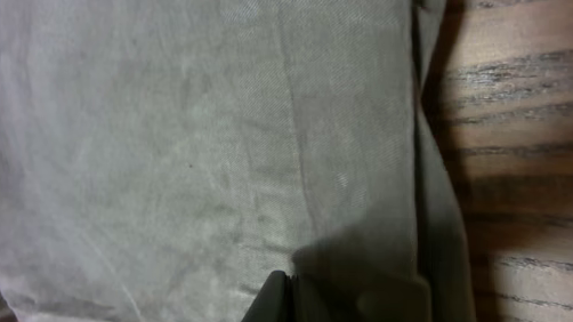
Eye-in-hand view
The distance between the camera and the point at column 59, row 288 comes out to eight inches.
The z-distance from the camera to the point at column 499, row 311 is four inches.
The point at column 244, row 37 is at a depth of four inches.
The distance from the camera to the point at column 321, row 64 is four inches.
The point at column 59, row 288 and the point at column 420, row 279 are eight inches apart.
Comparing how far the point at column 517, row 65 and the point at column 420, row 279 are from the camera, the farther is the point at column 420, row 279.
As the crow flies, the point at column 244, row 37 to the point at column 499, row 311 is four inches.
